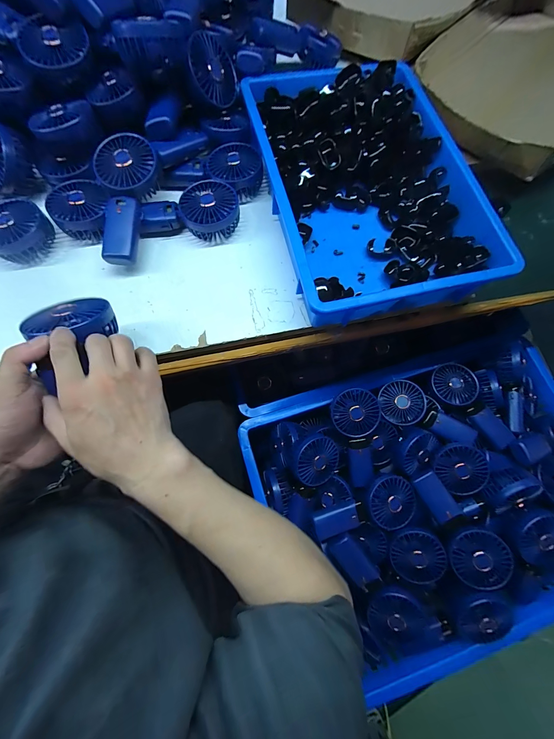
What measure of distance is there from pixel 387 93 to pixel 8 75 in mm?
543

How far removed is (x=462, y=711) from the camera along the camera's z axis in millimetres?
543

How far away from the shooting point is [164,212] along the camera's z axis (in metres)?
0.448

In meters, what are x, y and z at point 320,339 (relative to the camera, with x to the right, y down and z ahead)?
(0.065, -0.045, 0.451)

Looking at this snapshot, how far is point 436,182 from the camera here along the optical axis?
47.0 centimetres

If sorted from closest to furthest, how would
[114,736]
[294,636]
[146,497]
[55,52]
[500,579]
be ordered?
[114,736] → [294,636] → [146,497] → [55,52] → [500,579]

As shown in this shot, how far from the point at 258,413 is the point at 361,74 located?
60.8 cm

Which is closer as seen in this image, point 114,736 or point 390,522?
point 114,736

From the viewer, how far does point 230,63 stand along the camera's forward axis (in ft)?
1.513

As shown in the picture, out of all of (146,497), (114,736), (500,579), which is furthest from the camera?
(500,579)

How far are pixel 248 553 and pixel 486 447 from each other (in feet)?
1.753

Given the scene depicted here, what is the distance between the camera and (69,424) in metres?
0.242

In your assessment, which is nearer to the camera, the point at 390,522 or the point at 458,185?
the point at 458,185

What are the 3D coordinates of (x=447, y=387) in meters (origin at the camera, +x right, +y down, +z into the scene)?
(0.344, 0.036, 0.604)

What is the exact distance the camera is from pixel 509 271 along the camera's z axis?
1.253ft

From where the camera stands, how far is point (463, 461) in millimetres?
514

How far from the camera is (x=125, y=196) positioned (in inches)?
16.64

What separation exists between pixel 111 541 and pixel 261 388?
1.155ft

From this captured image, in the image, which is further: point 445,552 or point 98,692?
point 445,552

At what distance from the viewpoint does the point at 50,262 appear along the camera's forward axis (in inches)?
17.69

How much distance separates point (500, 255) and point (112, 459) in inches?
20.14

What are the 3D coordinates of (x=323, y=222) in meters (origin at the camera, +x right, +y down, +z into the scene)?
(0.075, -0.238, 0.485)

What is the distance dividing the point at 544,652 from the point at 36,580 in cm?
85.5
